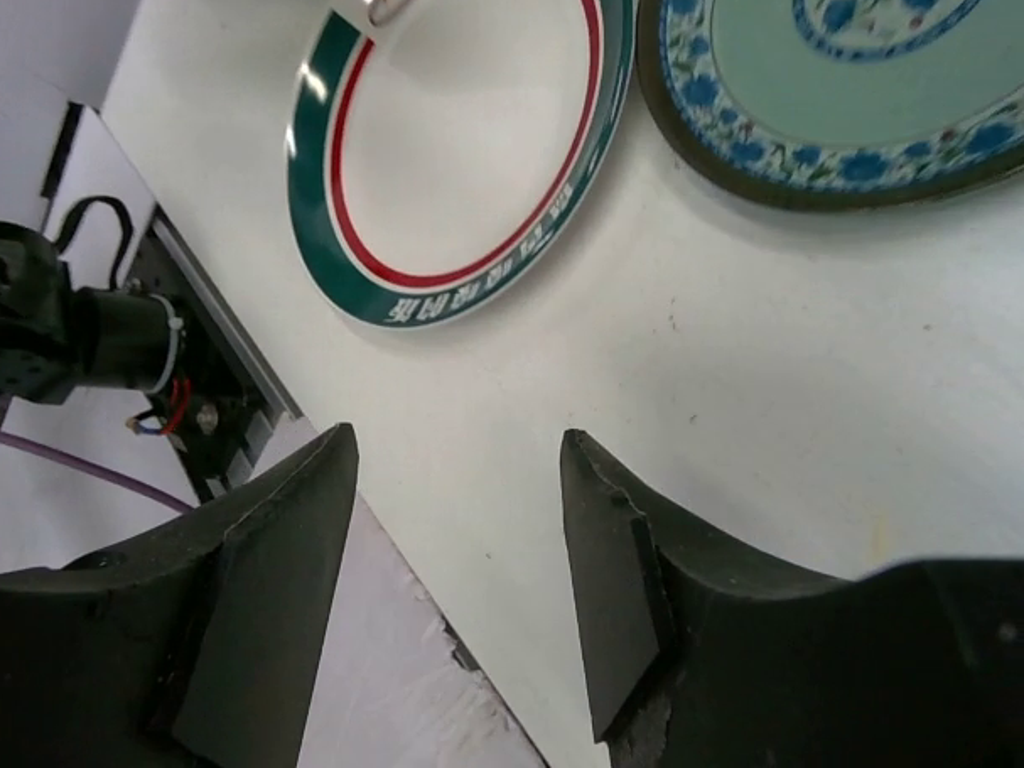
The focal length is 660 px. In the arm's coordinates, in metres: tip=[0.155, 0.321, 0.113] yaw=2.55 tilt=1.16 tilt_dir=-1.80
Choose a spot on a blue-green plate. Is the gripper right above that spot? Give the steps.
Blue-green plate: at (839, 76)
Where the gripper would land: (656, 455)
Offset right in the image ≈ 0.065 m
Offset up in the image ≈ 0.115 m
Image right, in the arm's axes = (cos(yaw), sin(yaw)) = (cos(2.55), sin(2.55)) = (-0.830, 0.558)
Image up, in the arm's axes = (-sin(yaw), cos(yaw)) = (-0.558, -0.830)
Move = offset right × image right + offset up × image up = 0.065 × (-0.830, 0.558) + 0.115 × (-0.558, -0.830) = (-0.118, -0.059) m
Target = tip + move = (0.155, 0.321) + (-0.118, -0.059) = (0.037, 0.262) m
Distance to move = √((-0.118)² + (-0.059)²) = 0.132 m
Lined up (within 0.02 m)? 0.132 ≥ 0.02, so no
